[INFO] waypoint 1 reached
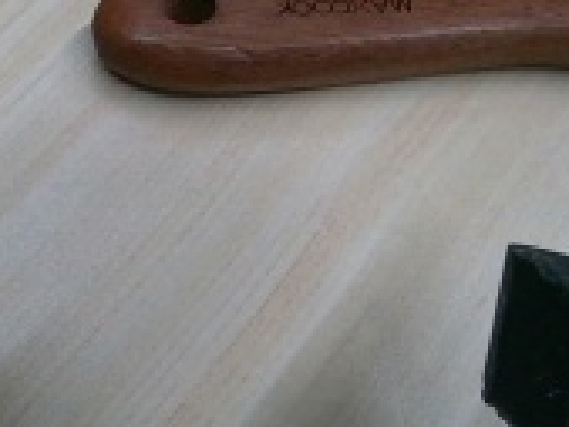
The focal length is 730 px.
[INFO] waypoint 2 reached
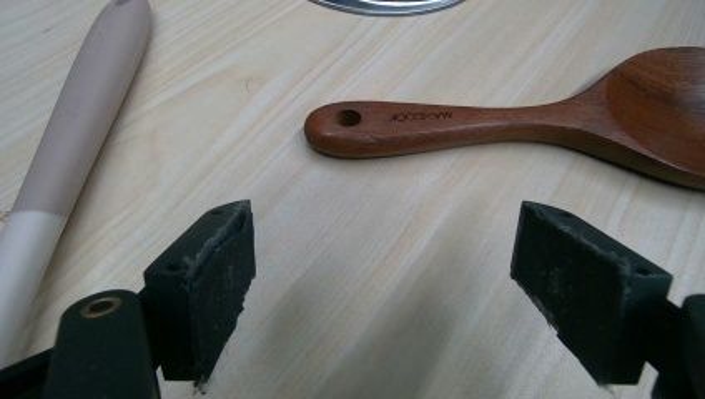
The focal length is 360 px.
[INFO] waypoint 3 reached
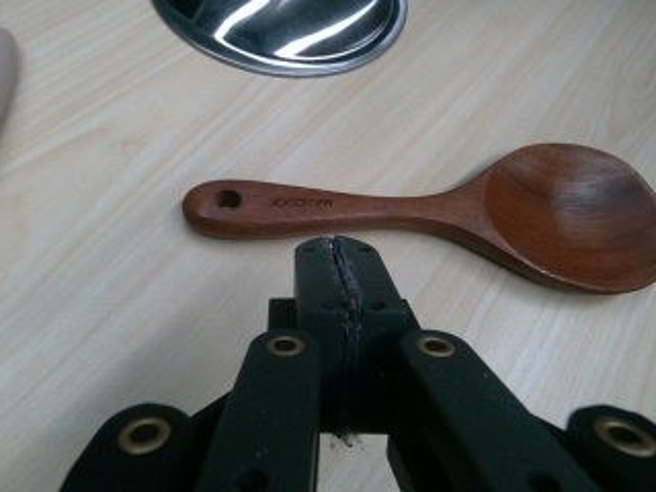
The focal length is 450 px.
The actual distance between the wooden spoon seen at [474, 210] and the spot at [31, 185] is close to 18.3 cm.
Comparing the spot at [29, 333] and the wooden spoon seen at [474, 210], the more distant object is the wooden spoon seen at [474, 210].
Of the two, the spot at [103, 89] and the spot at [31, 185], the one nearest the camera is the spot at [31, 185].
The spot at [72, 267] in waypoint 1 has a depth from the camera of 12.3 cm.
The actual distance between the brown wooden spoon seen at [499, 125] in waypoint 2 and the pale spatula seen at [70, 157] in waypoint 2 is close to 16.2 cm.
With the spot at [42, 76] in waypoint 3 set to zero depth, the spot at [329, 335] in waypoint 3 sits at -11.1 cm.
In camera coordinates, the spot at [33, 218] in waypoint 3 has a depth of 16.4 cm.
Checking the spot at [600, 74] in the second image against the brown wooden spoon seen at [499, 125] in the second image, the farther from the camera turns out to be the spot at [600, 74] in the second image.
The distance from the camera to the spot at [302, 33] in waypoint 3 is 23.0 cm.
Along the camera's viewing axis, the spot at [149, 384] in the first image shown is 11.7 cm out.
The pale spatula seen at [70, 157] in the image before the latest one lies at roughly 12.7 cm from the camera.
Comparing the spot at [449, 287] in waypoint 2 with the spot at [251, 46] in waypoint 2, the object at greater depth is the spot at [251, 46] in waypoint 2.
